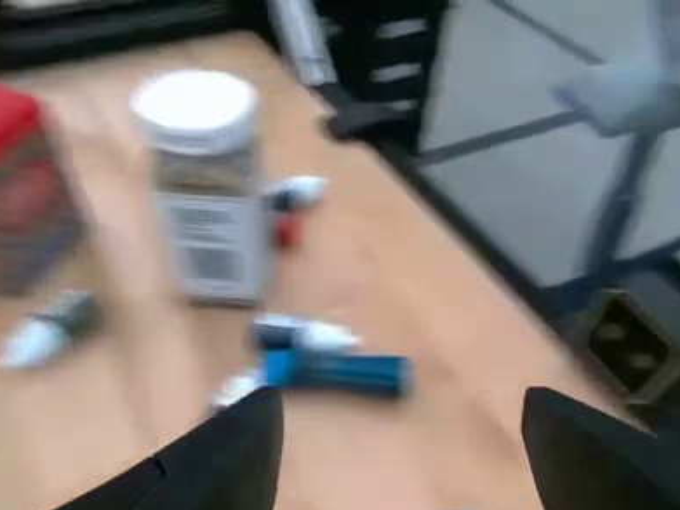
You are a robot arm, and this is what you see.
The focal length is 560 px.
To slide the white-lidded jar to the horizontal centre of the photo, which way should it move, right or left?
1: right
2: left
1
Want the white-lidded jar farther from the image centre? Push it from which side, right or left?
1: left
2: right
2
